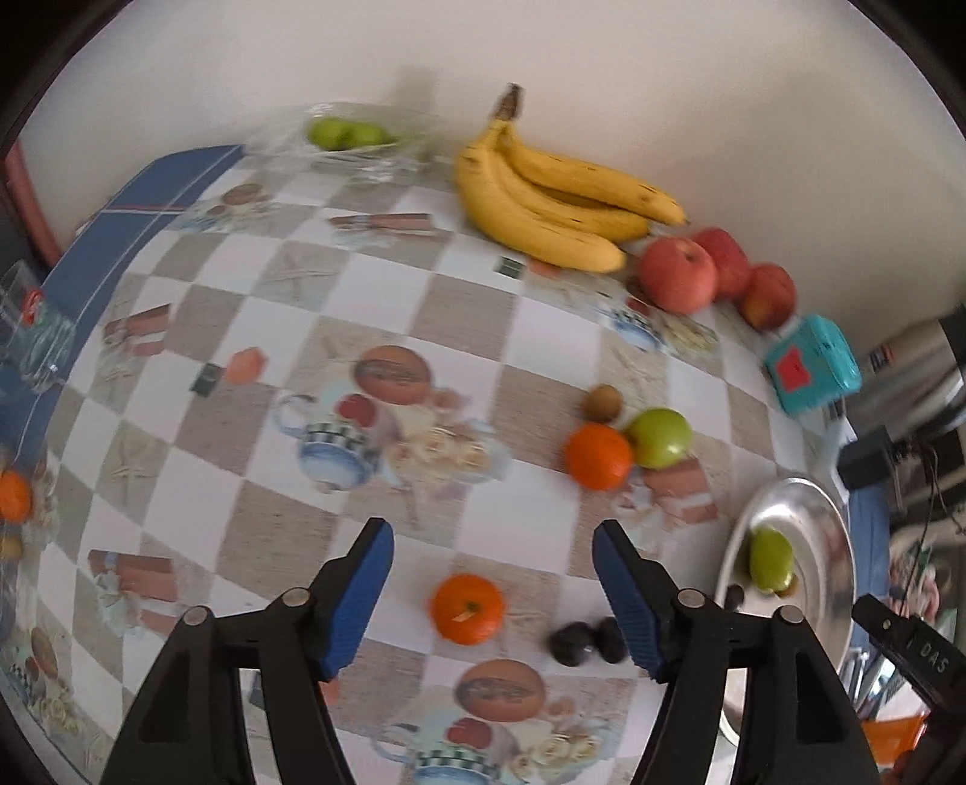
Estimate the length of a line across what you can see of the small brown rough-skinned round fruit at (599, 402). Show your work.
True size: about 2.5 cm
Edges: (583, 400), (622, 406)
Size in pixels = sqrt((622 - 583)^2 + (406 - 400)^2) = 39 px
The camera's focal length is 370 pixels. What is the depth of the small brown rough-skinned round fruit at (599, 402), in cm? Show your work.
Distance = focal length * true size / size in pixels = 370 * 2.5 / 39 = 23.7 cm
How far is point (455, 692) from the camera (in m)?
0.162
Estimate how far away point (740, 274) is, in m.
0.287
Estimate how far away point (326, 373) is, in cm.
21.7
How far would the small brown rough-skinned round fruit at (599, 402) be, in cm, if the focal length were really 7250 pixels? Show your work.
Distance = focal length * true size / size in pixels = 7250 * 2.5 / 39 = 464.7 cm
